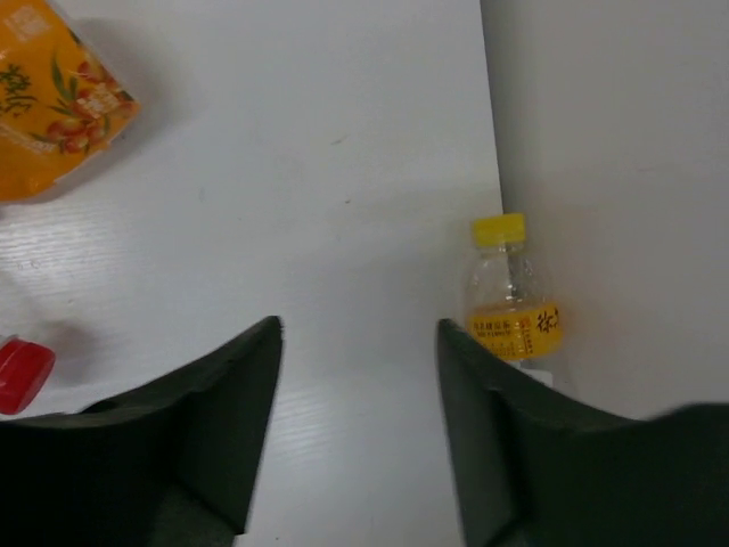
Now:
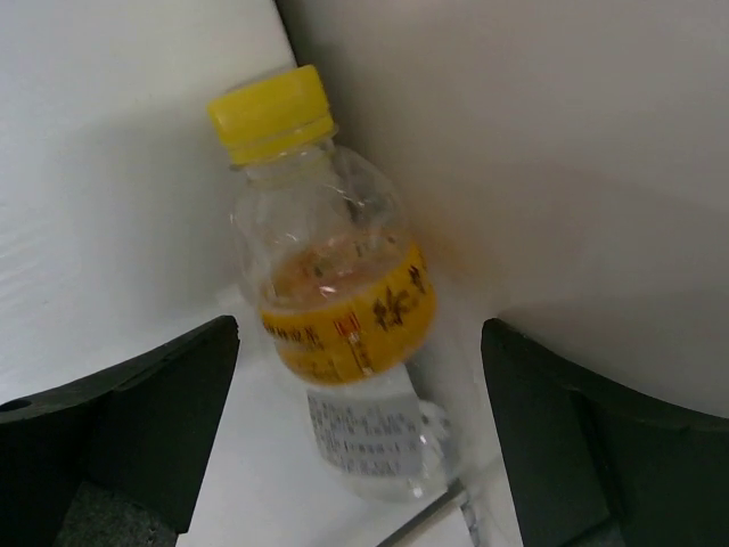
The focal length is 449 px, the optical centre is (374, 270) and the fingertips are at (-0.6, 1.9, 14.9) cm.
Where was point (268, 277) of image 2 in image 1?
[482, 296]
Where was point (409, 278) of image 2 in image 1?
[554, 312]
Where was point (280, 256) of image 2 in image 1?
[490, 288]
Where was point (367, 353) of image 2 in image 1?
[530, 341]
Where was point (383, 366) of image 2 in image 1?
[537, 351]
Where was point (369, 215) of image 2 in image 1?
[538, 280]
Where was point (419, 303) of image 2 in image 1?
[556, 326]
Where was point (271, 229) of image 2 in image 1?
[487, 276]
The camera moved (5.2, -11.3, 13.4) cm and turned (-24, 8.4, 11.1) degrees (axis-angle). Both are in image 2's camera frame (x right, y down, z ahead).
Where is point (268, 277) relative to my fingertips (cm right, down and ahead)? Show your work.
Match in image 1: (482, 296)
Lens distortion: small
With the camera's turn undone = (482, 296) rotated by (24, -8.4, -11.1) degrees = (403, 87)
Disparity in y = 87 - 277 = -190 px
Pixels from centre = 87 - 270 = -183 px
Depth = (focal length * move down - pixels from centre * move ahead) / disparity = (449 * (-11.3) - (-183) * 13.4) / (-190) = (-5073.7 - (-2452.2)) / (-190) = -2621.5 / (-190) = 13.8 cm
Right of the camera = (x - centre x) * depth / focal length = (268 - 374) * 13.8 / 449 = -3.3 cm
Down from the camera = (y - centre y) * depth / focal length = (277 - 270) * 13.8 / 449 = 0.2 cm
From the fingertips = (right, down, depth) - fingertips = (-3.3, 0.2, 13.8) - (-0.6, 1.9, 14.9) = (-2.7, -1.7, -1.1) cm
Between the fingers? no
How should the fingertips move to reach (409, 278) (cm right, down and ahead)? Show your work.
Match in image 1: (554, 312)
Lens distortion: small
With the camera's turn undone = (554, 312) rotated by (24, -8.4, -11.1) degrees = (476, 91)
Disparity in y = 91 - 278 = -187 px
Pixels from centre = 91 - 270 = -179 px
Depth = (focal length * move down - pixels from centre * move ahead) / disparity = (449 * (-11.3) - (-179) * 13.4) / (-187) = (-5073.7 - (-2398.6)) / (-187) = -2675.1 / (-187) = 14.3 cm
Right of the camera = (x - centre x) * depth / focal length = (409 - 374) * 14.3 / 449 = 1.1 cm
Down from the camera = (y - centre y) * depth / focal length = (278 - 270) * 14.3 / 449 = 0.3 cm
From the fingertips = (right, down, depth) - fingertips = (1.1, 0.3, 14.3) - (-0.6, 1.9, 14.9) = (1.7, -1.6, -0.6) cm
Between the fingers? maybe
